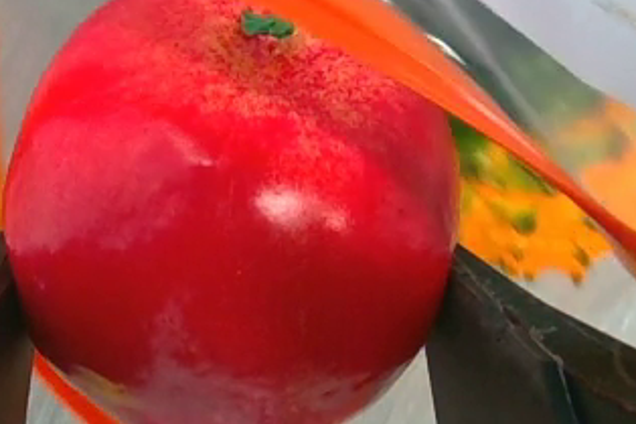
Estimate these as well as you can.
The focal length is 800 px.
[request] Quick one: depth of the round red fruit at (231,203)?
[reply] 4.1 inches
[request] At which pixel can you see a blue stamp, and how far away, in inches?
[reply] no blue stamp in view
